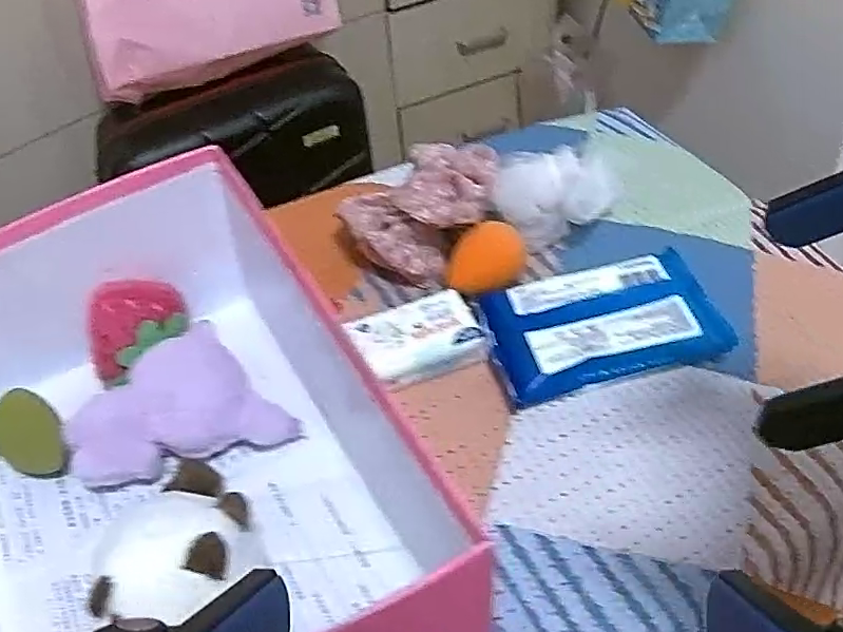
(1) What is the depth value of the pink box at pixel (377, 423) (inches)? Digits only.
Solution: 11.5
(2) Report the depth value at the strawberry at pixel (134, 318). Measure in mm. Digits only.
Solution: 393
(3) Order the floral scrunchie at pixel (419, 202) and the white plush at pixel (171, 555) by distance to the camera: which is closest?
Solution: white plush
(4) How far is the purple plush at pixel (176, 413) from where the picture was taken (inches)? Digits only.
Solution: 14.3
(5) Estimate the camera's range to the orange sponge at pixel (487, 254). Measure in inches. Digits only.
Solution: 17.5
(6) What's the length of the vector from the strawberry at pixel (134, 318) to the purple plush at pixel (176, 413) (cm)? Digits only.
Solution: 7.1
